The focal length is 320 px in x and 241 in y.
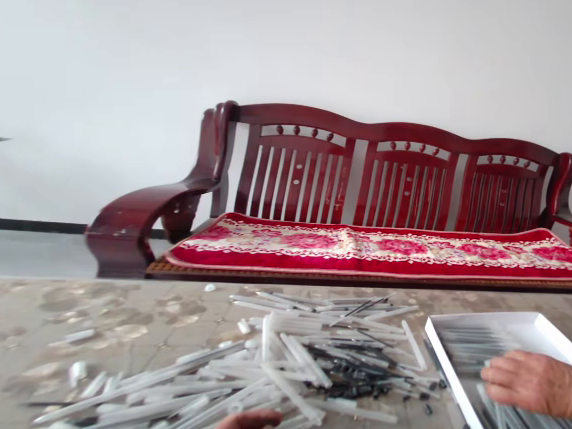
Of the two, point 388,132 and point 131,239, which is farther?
point 388,132

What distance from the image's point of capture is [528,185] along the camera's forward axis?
4.203 ft

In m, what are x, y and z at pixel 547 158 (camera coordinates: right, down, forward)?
(1.273, -0.362, 1.240)

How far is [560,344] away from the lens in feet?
1.507

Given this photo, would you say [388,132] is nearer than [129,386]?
No

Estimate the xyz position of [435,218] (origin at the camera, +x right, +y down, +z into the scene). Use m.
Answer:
(0.677, 0.036, 1.375)

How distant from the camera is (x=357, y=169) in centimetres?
139.5

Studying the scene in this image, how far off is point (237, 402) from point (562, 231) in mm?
1579

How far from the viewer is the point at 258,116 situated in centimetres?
139.7

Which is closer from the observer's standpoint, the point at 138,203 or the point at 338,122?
the point at 138,203

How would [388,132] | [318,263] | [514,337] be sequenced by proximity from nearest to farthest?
[514,337], [318,263], [388,132]

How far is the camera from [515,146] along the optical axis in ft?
4.087

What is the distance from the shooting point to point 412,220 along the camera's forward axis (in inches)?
55.41

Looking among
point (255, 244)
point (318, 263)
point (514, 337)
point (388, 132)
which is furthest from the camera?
point (388, 132)

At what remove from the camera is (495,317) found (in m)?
0.555

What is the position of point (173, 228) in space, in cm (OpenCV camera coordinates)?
(-33.1, 5.2, 123.9)

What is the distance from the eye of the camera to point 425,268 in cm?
97.9

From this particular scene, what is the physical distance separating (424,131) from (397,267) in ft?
2.678

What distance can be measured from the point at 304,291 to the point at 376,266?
0.374m

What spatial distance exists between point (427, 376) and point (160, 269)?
812 mm

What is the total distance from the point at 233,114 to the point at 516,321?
1.344 m

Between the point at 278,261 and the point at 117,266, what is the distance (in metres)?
0.399

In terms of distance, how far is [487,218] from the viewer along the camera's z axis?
1.348m
